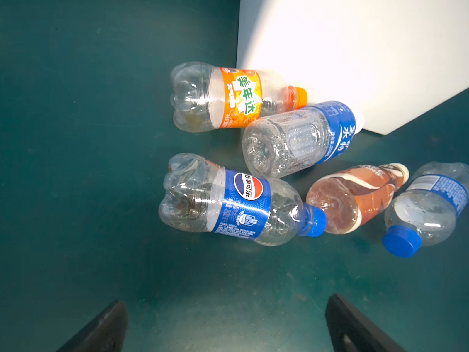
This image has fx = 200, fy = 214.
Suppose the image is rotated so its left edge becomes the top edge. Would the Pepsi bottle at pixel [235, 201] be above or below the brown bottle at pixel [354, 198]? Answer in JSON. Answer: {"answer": "above"}
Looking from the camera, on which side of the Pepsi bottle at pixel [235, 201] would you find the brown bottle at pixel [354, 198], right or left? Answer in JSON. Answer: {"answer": "right"}
